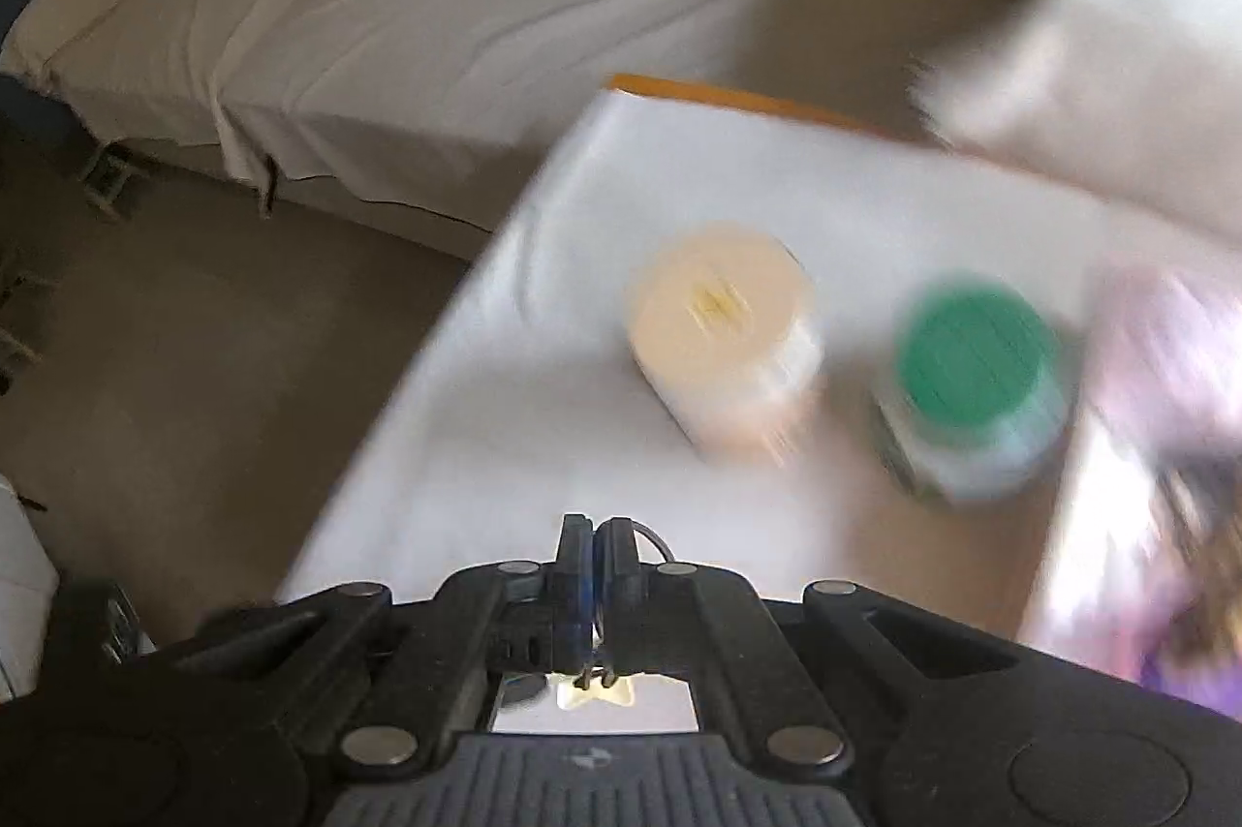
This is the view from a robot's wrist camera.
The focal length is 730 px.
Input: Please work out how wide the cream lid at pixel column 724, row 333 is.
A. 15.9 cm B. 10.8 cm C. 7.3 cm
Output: C.
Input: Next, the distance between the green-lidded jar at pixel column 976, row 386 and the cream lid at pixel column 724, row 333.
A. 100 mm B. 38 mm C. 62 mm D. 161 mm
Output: A.
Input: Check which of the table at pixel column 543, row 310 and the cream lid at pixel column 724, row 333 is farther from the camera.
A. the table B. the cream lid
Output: A.
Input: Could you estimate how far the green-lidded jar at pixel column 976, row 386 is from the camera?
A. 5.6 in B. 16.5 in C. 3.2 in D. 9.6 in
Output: D.
